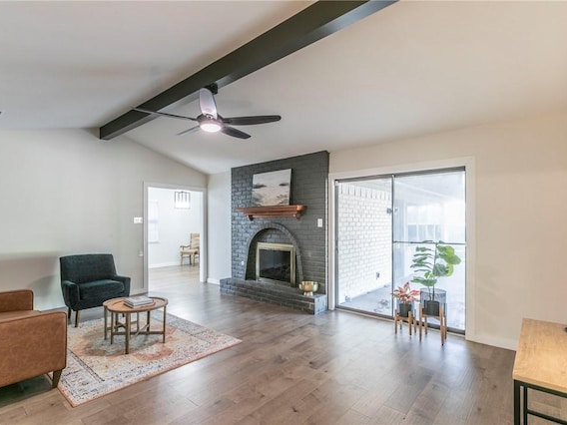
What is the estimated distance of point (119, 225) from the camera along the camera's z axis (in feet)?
18.5

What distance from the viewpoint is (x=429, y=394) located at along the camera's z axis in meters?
2.46

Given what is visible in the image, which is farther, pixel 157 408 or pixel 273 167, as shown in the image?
pixel 273 167

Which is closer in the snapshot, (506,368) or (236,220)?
(506,368)

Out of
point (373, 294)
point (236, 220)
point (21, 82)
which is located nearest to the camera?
point (21, 82)

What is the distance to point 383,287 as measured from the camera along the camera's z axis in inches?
216

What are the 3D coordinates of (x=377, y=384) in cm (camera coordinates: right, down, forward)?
(79, 144, 260)

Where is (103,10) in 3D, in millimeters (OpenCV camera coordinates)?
(-1145, -1284, 1963)

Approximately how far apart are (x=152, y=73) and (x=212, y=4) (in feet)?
4.47

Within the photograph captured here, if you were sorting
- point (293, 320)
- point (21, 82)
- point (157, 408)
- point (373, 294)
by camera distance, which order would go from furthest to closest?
point (373, 294) > point (293, 320) > point (21, 82) > point (157, 408)

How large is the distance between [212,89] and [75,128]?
3458 mm

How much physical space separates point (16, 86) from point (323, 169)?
12.5ft

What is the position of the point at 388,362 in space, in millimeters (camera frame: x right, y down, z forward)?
(1014, 1448, 3004)

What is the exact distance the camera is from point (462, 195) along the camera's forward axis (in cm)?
380

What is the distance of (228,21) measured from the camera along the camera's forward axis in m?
2.27

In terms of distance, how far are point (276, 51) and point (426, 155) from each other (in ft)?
8.16

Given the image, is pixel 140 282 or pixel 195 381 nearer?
pixel 195 381

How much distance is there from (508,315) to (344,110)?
2.88m

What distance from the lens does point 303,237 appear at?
5.18 meters

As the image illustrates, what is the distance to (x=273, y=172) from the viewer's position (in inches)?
219

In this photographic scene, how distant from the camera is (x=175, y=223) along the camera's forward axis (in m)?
9.76

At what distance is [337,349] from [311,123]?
108 inches

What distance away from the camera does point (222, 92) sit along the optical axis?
3.59m
